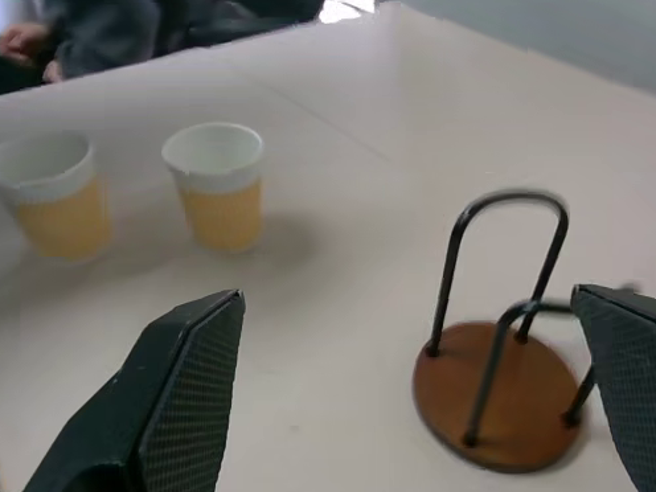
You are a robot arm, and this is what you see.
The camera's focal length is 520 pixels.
distance camera pixel (237,206)
Use centimeters.
39.3 centimetres
Does the gap between the lens and pixel (240,302) exceed 5.8 centimetres?
yes
Give the 3D distance separating pixel (611,396) and pixel (237,206). Use centimeters.
33.0 centimetres
Please report the distance between the lens and pixel (187,405). Use centimeters.
7.3 centimetres
How much distance separates the camera from pixel (281,87) (centimeters)?
64.6 centimetres
the depth at pixel (611,396) (centimeters)?
8.9 centimetres
depth from camera for pixel (77,429)
Use centimeters.
6.6 centimetres
